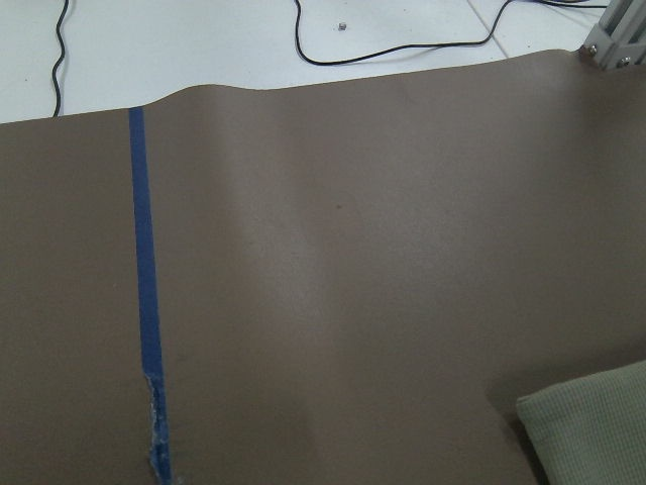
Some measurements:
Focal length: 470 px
The surface at (126,115) lies at a distance from the surface at (556,350) of about 315mm.
The direct distance between the surface at (472,163) and the surface at (458,125) works out to 37mm.
The surface at (211,86) has a depth from the camera of 344mm.
The depth of the surface at (361,352) is 251mm.
From the viewpoint of this photo, the surface at (556,350) is 257mm away.
